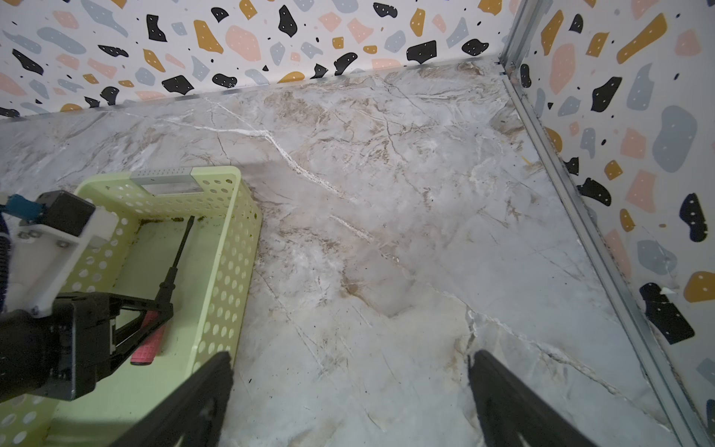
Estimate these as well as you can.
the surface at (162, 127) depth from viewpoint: 47.2cm
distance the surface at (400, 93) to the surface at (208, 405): 46.9cm
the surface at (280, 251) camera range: 33.0cm
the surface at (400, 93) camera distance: 44.2cm
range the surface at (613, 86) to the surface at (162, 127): 70.6cm
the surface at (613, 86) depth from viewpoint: 31.5cm
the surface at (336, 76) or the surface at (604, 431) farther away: The surface at (336, 76)
